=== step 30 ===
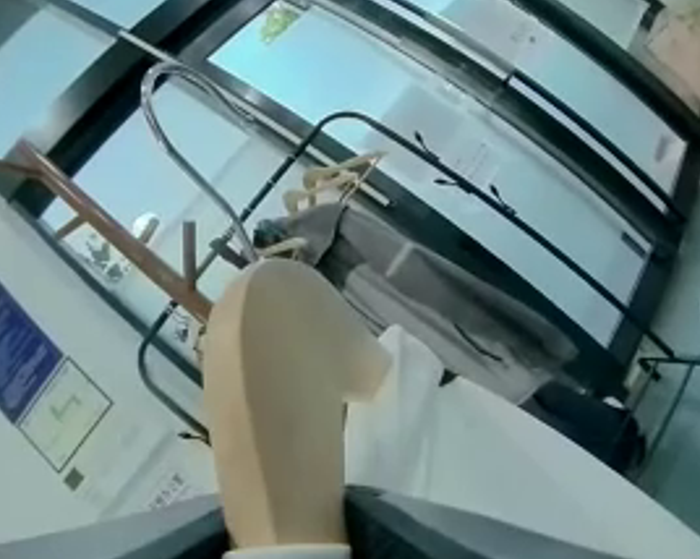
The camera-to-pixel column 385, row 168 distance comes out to 1.6 m.
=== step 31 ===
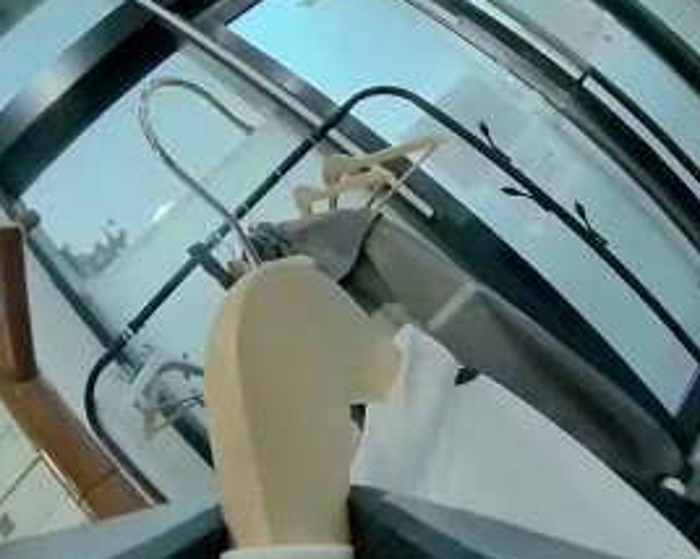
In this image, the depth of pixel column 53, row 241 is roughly 1.1 m.
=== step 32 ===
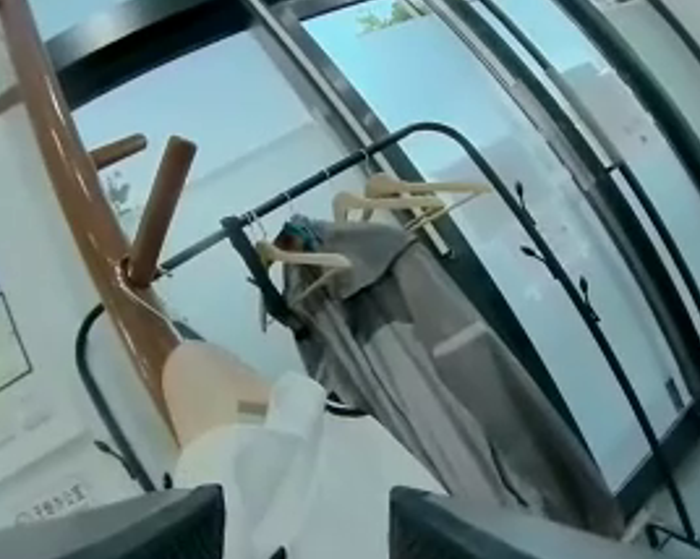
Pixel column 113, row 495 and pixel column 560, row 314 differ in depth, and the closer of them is pixel column 113, row 495.
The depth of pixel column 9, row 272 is 0.7 m.
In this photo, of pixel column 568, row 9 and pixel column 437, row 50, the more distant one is pixel column 568, row 9.
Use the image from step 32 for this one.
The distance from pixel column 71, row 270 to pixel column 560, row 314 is 1.5 m.
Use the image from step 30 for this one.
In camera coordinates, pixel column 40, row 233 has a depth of 1.3 m.
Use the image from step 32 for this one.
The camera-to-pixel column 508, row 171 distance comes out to 1.4 m.
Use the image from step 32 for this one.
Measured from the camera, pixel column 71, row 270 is 0.8 m away.
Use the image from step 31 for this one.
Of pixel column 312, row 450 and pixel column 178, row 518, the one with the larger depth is pixel column 312, row 450.
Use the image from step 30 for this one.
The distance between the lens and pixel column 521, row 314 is 0.9 m.
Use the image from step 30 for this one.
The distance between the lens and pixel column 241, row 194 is 1.5 m.
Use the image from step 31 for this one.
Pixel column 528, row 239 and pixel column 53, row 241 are 1.6 m apart.
